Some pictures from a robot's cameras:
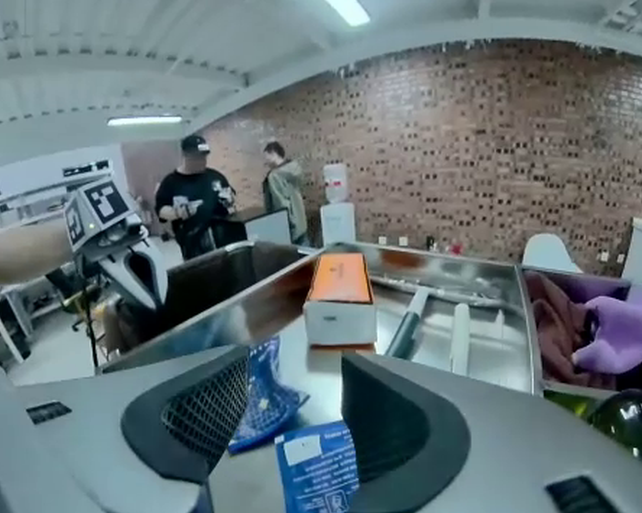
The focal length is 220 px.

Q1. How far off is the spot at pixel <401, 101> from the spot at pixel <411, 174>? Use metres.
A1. Estimated: 0.95 meters.

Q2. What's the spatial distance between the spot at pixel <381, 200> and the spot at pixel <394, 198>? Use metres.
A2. Just about 0.19 meters.

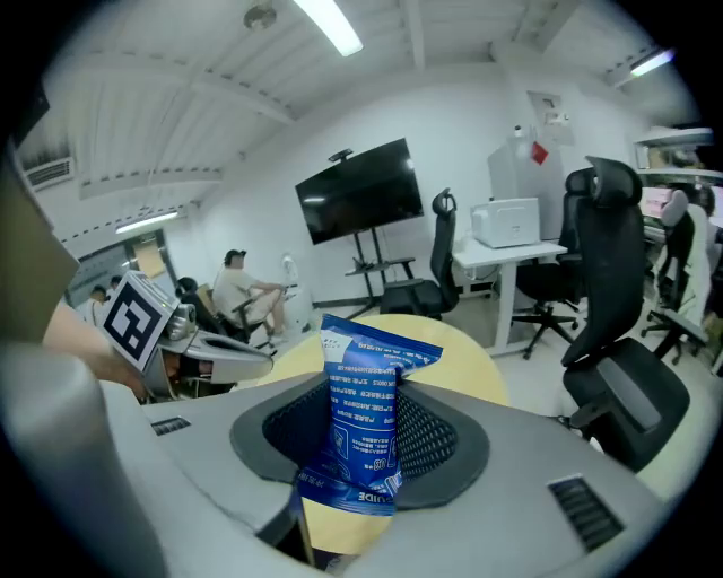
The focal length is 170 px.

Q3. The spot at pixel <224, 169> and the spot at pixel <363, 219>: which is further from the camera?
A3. The farther one is the spot at pixel <224, 169>.

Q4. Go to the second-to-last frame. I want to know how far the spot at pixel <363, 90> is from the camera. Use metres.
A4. I'd say 2.56 meters.

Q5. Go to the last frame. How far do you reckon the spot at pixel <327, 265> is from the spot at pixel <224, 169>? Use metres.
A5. Around 4.08 meters.

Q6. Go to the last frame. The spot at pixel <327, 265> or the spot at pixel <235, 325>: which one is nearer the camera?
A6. The spot at pixel <235, 325>, I think.

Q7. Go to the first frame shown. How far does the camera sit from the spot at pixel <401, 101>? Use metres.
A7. Approximately 2.39 meters.

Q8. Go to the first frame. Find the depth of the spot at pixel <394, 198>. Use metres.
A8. Its depth is about 2.88 meters.

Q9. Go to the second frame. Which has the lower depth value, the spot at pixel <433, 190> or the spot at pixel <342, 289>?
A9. the spot at pixel <433, 190>

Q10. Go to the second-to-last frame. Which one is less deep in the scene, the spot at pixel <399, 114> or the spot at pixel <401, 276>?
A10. The spot at pixel <401, 276> is closest.

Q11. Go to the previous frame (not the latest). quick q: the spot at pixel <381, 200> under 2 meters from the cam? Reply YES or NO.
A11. NO

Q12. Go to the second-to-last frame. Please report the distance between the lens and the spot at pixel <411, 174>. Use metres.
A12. It's 2.66 meters away.

